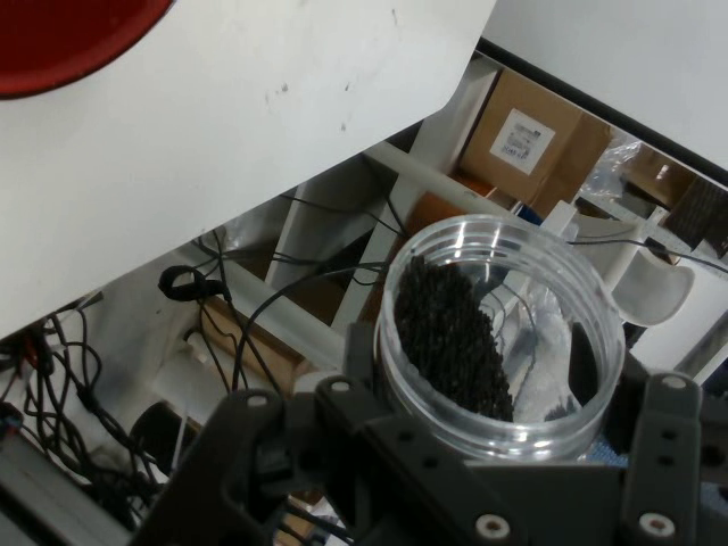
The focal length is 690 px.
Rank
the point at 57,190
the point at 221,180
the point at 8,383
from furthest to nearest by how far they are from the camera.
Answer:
the point at 8,383 > the point at 221,180 > the point at 57,190

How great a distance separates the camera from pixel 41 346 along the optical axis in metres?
0.69

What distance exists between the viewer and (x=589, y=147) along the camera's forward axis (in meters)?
1.34

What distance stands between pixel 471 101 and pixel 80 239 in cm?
103.4

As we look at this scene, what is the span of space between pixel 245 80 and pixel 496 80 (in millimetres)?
1027

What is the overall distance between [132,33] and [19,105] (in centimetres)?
9.1

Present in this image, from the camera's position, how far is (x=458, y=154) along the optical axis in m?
1.46

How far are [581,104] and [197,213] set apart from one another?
62.7 centimetres

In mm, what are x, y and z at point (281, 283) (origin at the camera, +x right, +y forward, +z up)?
(-205, 1666, -28)

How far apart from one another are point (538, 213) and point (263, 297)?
0.76 m

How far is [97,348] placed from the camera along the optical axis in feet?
5.19

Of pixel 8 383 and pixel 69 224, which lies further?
pixel 8 383

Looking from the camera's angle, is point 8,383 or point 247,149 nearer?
point 247,149

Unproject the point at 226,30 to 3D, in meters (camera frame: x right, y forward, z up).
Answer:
(-0.078, 0.391, 0.137)

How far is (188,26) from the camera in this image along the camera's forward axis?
36.3 centimetres

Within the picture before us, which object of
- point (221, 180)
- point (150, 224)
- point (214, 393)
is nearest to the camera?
point (150, 224)

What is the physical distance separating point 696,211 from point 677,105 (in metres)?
1.08

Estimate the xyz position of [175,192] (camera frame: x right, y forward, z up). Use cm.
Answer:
(-12.1, 44.0, 5.1)

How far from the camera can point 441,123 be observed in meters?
1.27

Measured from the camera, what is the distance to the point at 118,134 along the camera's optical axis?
14.35 inches

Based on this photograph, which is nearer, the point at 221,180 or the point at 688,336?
the point at 221,180

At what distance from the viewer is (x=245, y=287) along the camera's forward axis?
92.8cm

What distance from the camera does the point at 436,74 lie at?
2.445 ft
